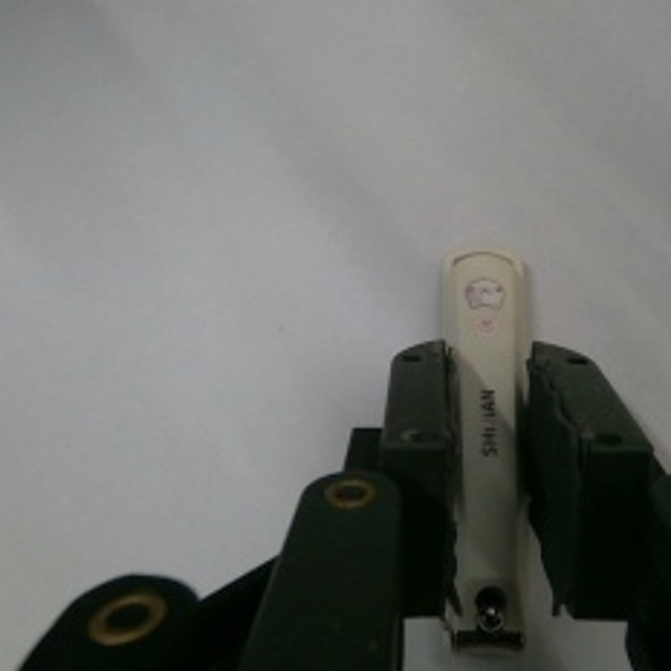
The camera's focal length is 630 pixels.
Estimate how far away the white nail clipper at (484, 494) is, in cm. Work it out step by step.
True size ≈ 5.8 cm
Opposite edges: (484, 247), (484, 649)
Apparent size = 649 - 247 = 402 px
Depth = focal length × true size / apparent size = 630 × 5.8 / 402 = 9.1 cm
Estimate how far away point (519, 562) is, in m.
0.09
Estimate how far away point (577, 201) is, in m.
0.13
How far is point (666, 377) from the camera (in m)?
0.12
